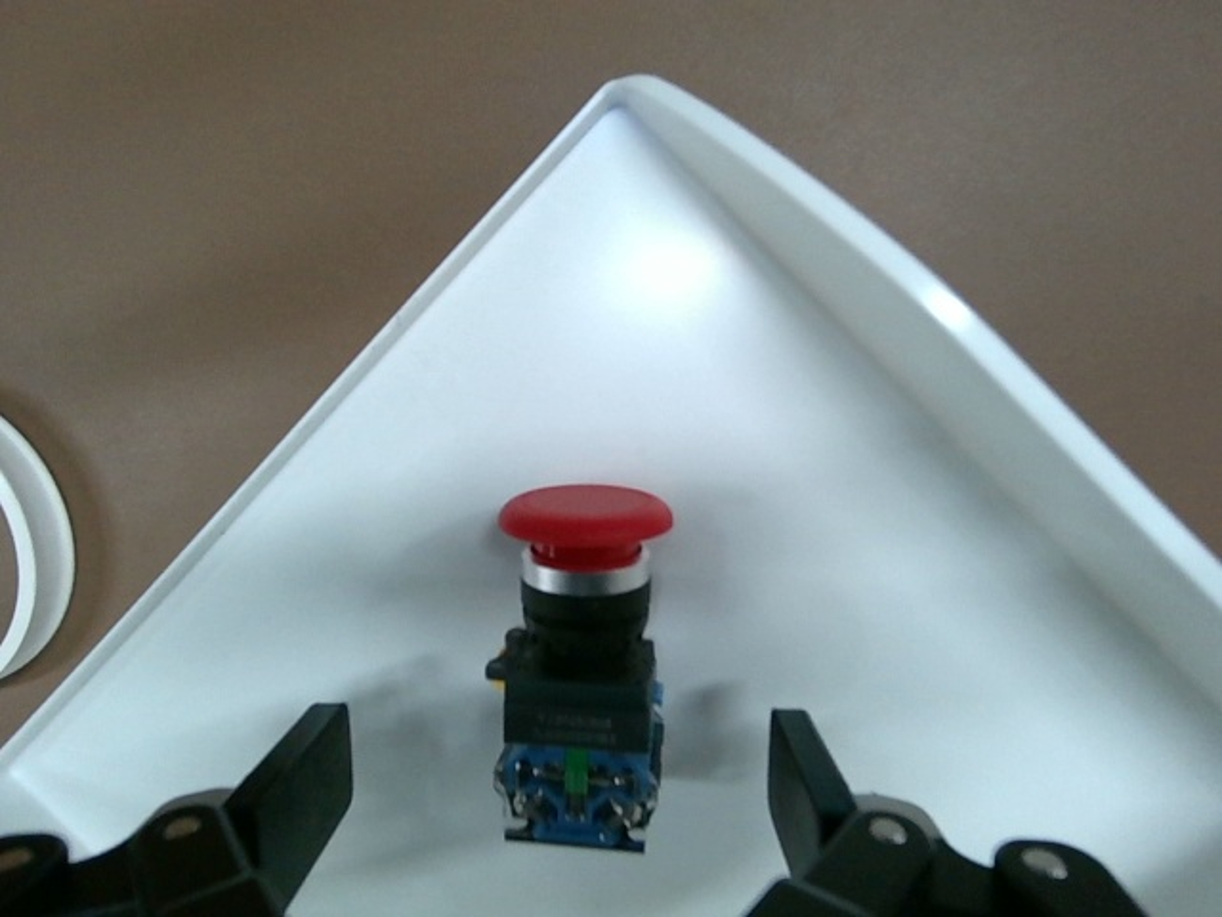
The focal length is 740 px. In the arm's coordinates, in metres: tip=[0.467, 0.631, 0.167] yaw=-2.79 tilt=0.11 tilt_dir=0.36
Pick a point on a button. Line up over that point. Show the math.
Button: at (577, 660)
Going straight down, the gripper lands at: (572, 713)
Offset right in the picture ≈ 0.001 m
Offset up in the picture ≈ 0.011 m
Picture right, in the arm's axes = (cos(yaw), sin(yaw)) = (cos(-2.79), sin(-2.79)) = (-0.939, -0.344)
Picture up, in the arm's axes = (-sin(yaw), cos(yaw)) = (0.344, -0.939)
Move = offset right × picture right + offset up × picture up = 0.001 × (-0.939, -0.344) + 0.011 × (0.344, -0.939) = (0.003, -0.011) m
New position = tip + move = (0.467, 0.631) + (0.003, -0.011) = (0.470, 0.620) m
Length of the move = √(0.003² + (-0.011)²) = 0.011 m
Lined up to begin with (within 0.02 m)? 0.011 < 0.02, so yes
